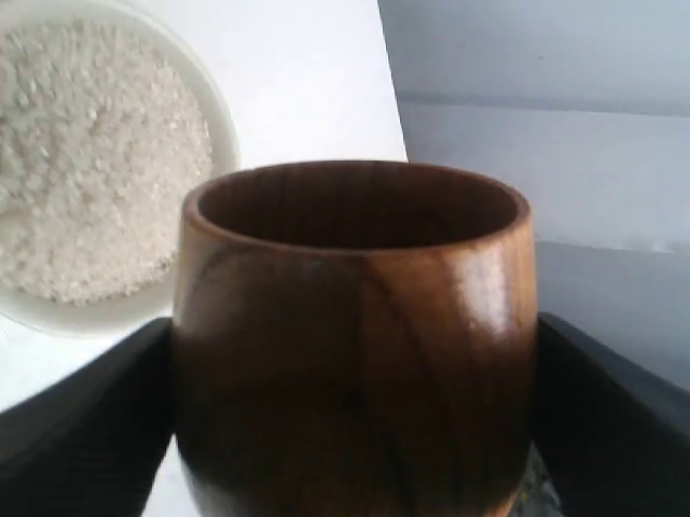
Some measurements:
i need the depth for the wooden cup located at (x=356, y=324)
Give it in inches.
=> 3.0
